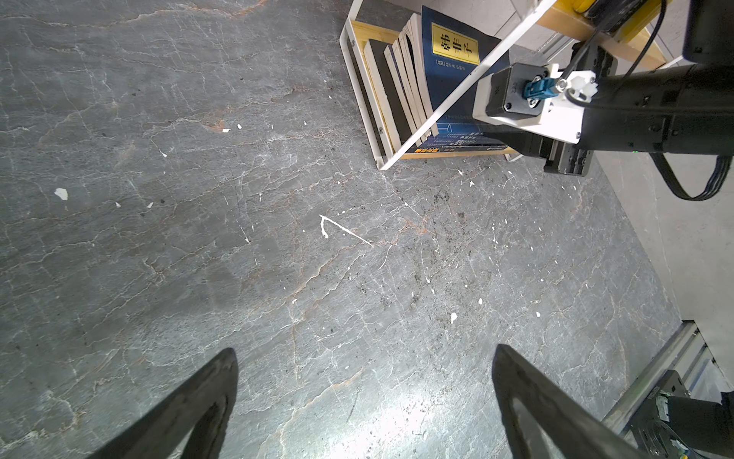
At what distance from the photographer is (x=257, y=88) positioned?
297mm

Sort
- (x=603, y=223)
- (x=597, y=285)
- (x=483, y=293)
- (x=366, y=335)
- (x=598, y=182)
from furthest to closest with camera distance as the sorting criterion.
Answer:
(x=598, y=182), (x=603, y=223), (x=597, y=285), (x=483, y=293), (x=366, y=335)

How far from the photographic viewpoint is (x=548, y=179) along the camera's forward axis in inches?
20.20

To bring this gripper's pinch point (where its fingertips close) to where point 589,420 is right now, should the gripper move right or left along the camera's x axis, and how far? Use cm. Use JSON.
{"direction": "right", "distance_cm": 4.7}

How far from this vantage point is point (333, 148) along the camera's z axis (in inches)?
12.40

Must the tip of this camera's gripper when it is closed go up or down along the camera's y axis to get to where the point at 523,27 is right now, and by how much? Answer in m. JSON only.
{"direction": "up", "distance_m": 0.170}

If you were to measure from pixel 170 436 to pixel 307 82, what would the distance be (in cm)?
34.3

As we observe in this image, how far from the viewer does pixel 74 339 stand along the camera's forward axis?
0.569 feet

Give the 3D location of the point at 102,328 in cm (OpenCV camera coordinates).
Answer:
(-18.6, 7.3, 18.0)

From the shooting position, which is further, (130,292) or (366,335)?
(366,335)

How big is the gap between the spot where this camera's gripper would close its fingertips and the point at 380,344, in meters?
0.18

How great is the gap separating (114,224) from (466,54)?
399 mm

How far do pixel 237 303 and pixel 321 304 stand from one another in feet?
0.23

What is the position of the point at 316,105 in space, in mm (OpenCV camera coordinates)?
(-64, -134, 326)

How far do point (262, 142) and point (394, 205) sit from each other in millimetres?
168

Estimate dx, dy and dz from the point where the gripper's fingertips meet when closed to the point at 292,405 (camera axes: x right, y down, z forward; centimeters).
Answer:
(-6.0, 9.3, 11.6)

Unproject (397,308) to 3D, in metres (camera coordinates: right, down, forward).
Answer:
(0.034, 0.092, 0.279)

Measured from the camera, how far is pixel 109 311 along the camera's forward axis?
0.18 meters

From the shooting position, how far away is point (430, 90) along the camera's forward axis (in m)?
0.28

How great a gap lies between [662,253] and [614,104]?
0.68 meters

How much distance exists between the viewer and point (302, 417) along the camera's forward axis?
21.0 centimetres

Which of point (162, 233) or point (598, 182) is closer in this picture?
point (162, 233)

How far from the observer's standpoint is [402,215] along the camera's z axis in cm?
32.6

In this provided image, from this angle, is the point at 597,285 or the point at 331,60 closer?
the point at 331,60

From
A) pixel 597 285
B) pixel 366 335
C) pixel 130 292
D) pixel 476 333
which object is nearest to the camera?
pixel 130 292

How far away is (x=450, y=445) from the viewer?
0.846ft

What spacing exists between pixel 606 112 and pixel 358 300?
260 millimetres
